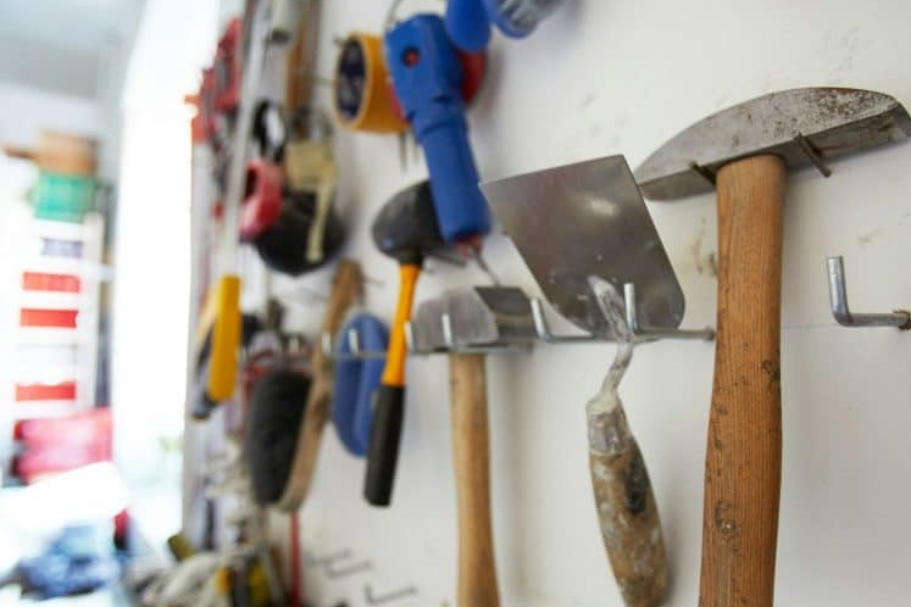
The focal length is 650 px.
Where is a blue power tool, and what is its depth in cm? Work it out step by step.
Location: (438, 123)
Edge pixels: (412, 16), (473, 246)
Span in pixels = √((473 - 412)² + (246 - 16)²) = 238 px
True span ≈ 19.6 cm
Distance from the camera = focal length · true span / span in pixels = 650 · 19.6 / 238 = 53.5 cm
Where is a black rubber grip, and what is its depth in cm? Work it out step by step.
Location: (384, 445)
Edge pixels: (376, 506), (392, 385)
Span in pixels = √((392 - 376)² + (506 - 385)²) = 122 px
True span ≈ 10.1 cm
Distance from the camera = focal length · true span / span in pixels = 650 · 10.1 / 122 = 53.8 cm
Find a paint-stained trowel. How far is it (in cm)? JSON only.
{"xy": [588, 288], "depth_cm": 39.8}
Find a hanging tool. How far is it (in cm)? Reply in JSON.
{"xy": [753, 312], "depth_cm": 32.0}
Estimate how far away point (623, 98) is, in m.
0.46
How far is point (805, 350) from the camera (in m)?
0.36
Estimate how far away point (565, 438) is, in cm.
49.5
